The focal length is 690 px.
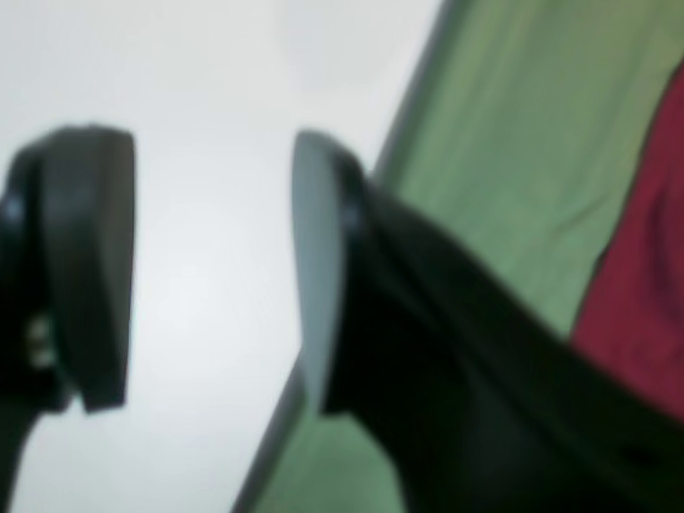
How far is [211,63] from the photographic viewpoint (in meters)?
0.252

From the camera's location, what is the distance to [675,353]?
55.8 cm

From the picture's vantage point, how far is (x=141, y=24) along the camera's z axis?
0.231 m

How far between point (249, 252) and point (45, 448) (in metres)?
0.112

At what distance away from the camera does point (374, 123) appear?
0.311 m

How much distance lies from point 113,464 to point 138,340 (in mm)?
54

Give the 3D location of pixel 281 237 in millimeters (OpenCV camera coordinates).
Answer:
(-27, -8, 295)

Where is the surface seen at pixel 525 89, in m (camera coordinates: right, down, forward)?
(0.090, -0.086, 0.369)

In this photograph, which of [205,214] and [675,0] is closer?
[205,214]

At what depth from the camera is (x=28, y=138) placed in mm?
214

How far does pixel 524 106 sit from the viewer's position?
37.2 centimetres

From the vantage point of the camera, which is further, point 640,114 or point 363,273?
point 640,114

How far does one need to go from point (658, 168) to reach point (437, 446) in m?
0.435

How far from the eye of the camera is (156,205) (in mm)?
252

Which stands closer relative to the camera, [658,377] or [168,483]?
[168,483]

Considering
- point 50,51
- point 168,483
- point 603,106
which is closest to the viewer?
point 50,51

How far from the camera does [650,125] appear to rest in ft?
1.479

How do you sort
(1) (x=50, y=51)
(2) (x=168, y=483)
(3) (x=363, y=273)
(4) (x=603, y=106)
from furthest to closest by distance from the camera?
(4) (x=603, y=106), (2) (x=168, y=483), (1) (x=50, y=51), (3) (x=363, y=273)

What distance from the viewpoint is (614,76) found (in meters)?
0.413

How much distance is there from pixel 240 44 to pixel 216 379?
5.51 inches

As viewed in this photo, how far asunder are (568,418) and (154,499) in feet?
0.858

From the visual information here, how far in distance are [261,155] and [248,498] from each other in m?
0.162

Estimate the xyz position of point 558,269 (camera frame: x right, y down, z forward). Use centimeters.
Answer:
(12.2, 0.7, 43.3)
